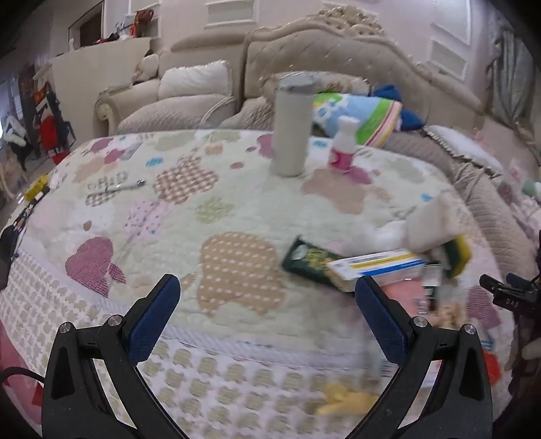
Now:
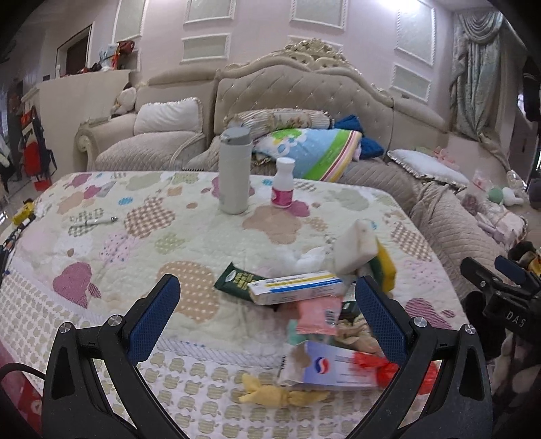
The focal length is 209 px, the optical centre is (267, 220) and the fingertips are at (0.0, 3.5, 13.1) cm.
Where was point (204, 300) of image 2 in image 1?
[266, 283]
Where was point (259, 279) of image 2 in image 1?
[336, 257]
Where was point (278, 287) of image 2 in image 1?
[366, 269]
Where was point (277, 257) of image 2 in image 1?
[354, 230]
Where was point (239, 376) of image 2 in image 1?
[318, 383]
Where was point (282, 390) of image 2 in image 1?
[366, 396]
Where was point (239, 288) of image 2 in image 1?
[311, 268]
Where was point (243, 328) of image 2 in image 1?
[318, 319]
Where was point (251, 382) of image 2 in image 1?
[335, 390]
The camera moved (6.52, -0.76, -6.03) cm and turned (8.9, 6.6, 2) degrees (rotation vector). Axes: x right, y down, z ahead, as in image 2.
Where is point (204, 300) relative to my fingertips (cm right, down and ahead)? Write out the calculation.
In image 1: (266, 283)
Lens distortion: too large to triangulate
Depth ≈ 26.7 cm
Right of the camera ≈ -8.8 cm
Down from the camera ≈ 11.0 cm
Offset = (right, down, depth) - fingertips = (-8.8, 11.0, 26.7) - (0.0, 3.5, 13.1) = (-8.8, 7.5, 13.6) cm
Between the fingers? no
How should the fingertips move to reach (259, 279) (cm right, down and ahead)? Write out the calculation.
In image 1: (336, 257)
Lens distortion: small
Corrected for the turn = (336, 257) rotated by (-8.9, -6.6, -2) degrees = (314, 288)
Shift in x = 314 - 259 = 55 px
Pixels from centre = 314 - 267 = 47 px
Depth = (focal length × move right - pixels from centre × move ahead) / shift = (209 × 6.52 - 47 × (-6.03)) / 55 = (1362.68 - (-283.41)) / 55 = 1646.09 / 55 = 29.9 cm
Right of the camera ≈ -1.3 cm
Down from the camera ≈ 8.5 cm
Offset = (right, down, depth) - fingertips = (-1.3, 8.5, 29.9) - (0.0, 3.5, 13.1) = (-1.3, 5.0, 16.8) cm
Between the fingers? no
